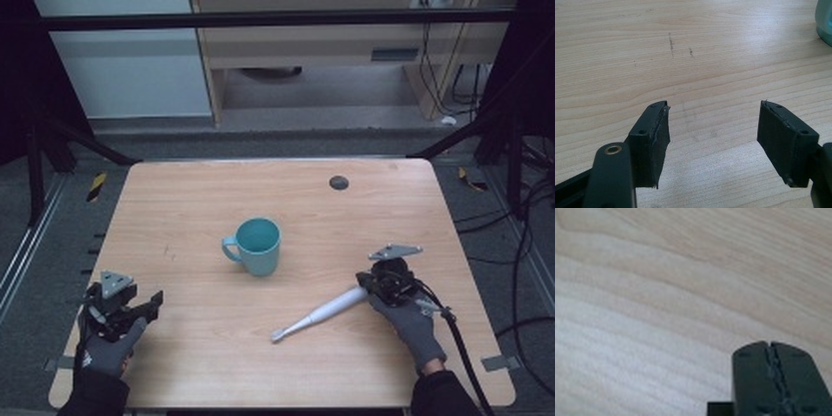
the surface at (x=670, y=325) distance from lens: 148mm
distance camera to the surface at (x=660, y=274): 160mm
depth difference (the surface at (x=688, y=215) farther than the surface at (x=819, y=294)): 26mm
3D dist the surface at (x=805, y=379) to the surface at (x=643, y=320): 76mm
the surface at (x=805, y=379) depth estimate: 87mm
